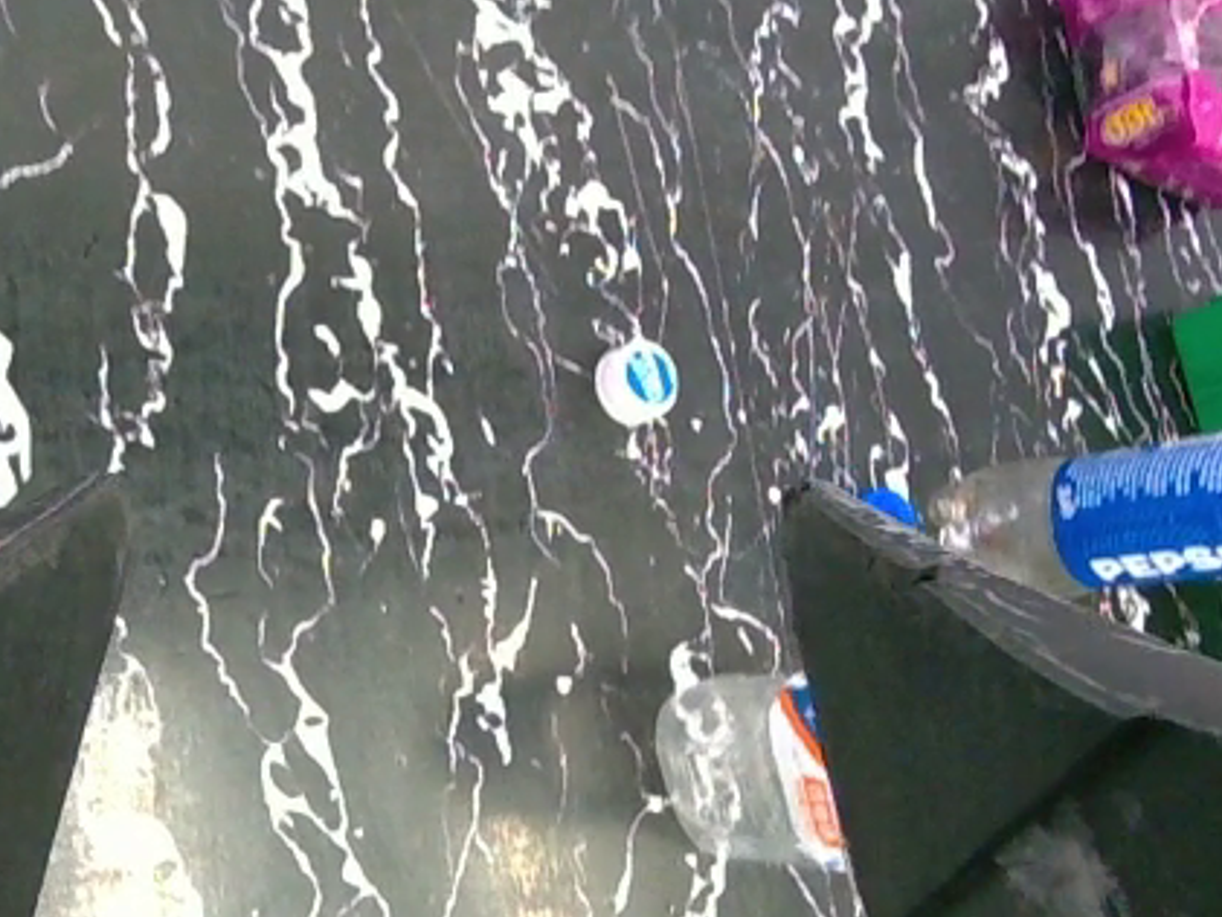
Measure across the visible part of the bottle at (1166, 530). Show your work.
Actual size ≈ 5.2 cm
Opposite edges: (1153, 445), (1174, 580)
Size in pixels = √((1174 − 1153)² + (580 − 445)²) = 137 px
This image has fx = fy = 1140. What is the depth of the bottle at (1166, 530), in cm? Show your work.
Depth = focal length × actual size / size in pixels = 1140 × 5.2 / 137 = 43.3 cm
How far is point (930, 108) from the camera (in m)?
0.619
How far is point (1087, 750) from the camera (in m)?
0.077
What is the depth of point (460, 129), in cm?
45.1
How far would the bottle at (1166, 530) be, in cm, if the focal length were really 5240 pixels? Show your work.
Depth = focal length × actual size / size in pixels = 5240 × 5.2 / 137 = 198.9 cm
